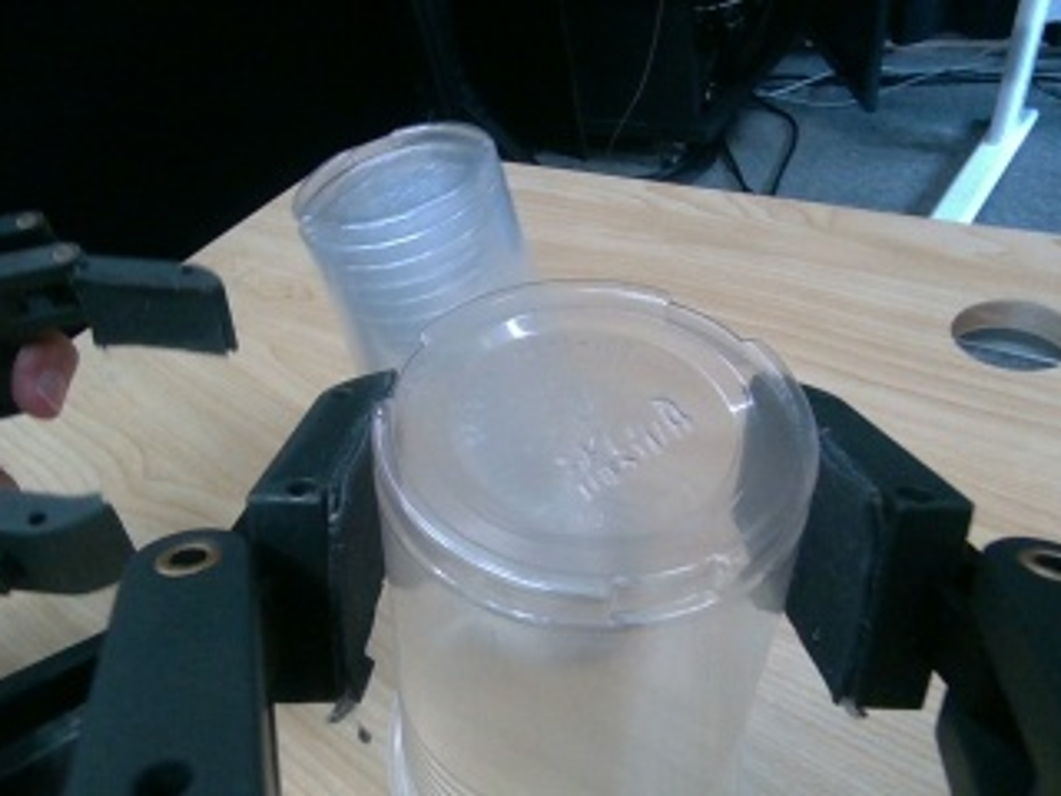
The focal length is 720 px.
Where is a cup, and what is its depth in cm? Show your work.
Position in the image: (406, 210)
Opposite edges: (327, 277), (510, 198)
Apparent size = sqrt((510 - 327)^2 + (277 - 198)^2) = 199 px
Actual size ≈ 4.7 cm
Depth = focal length * actual size / apparent size = 720 * 4.7 / 199 = 17.0 cm
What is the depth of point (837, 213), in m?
0.425
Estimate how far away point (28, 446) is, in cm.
44.8
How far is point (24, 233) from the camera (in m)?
0.194
